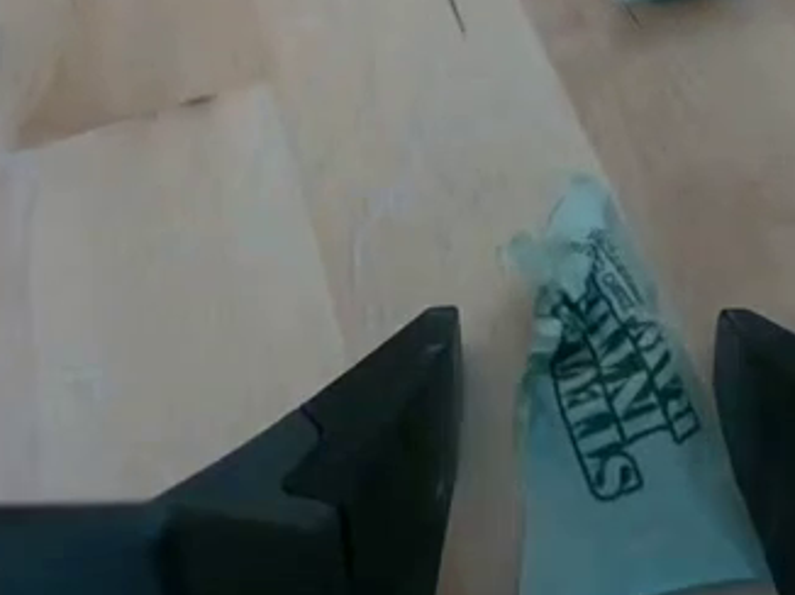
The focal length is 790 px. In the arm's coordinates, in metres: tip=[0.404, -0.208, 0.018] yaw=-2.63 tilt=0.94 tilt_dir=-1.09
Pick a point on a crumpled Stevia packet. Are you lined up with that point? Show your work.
Crumpled Stevia packet: pixel (615, 427)
Spot straight below the gripper: (592, 342)
Error right in the picture ≈ 0.002 m
Error up in the picture ≈ -0.014 m
Picture right, in the arm's axes = (cos(yaw), sin(yaw)) = (cos(-2.63), sin(-2.63)) = (-0.872, -0.490)
Picture up, in the arm's axes = (-sin(yaw), cos(yaw)) = (0.490, -0.872)
Move = error right * picture right + error up * picture up = 0.002 * (-0.872, -0.490) + (-0.014) * (0.490, -0.872) = (-0.009, 0.011) m
Goal = tip + move = (0.404, -0.208) + (-0.009, 0.011) = (0.395, -0.197) m
Distance to move = sqrt((-0.009)^2 + 0.011^2) = 0.014 m
Lined up (within 0.02 m)? 0.014 < 0.02, so yes
